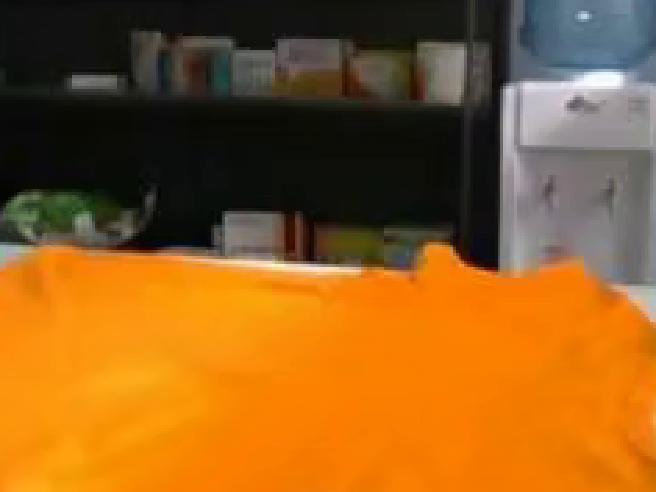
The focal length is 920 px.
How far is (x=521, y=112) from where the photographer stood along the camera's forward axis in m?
1.576

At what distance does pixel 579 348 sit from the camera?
57.4 centimetres

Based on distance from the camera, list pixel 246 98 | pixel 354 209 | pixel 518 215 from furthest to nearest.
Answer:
pixel 354 209, pixel 246 98, pixel 518 215

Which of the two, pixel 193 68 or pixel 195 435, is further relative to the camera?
pixel 193 68

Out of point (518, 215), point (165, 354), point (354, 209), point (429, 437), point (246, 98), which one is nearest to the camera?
point (429, 437)

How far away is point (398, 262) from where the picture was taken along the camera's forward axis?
197.4cm

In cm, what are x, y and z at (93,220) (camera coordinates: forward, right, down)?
(208.9, -49.8, -5.0)

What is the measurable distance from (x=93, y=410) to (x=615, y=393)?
0.291 meters

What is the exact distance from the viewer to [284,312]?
67.3 centimetres

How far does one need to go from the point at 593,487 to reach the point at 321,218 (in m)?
1.745

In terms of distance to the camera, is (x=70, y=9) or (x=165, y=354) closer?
(x=165, y=354)

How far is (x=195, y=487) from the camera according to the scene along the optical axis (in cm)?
43.2

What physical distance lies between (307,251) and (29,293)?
1.376 meters

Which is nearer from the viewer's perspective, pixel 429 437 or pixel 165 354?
pixel 429 437

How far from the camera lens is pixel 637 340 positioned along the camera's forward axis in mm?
576

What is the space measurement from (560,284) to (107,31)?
1.777 metres

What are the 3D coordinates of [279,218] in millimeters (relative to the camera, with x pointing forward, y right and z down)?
(2088, -101, -59)

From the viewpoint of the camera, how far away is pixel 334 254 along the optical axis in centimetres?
204.6

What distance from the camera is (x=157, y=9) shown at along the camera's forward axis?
7.190 ft

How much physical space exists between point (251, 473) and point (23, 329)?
0.928 feet

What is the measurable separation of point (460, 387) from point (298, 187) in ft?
5.350

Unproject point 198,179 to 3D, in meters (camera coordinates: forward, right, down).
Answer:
(2.227, -0.292, -0.151)

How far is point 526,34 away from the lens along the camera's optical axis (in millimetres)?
1677
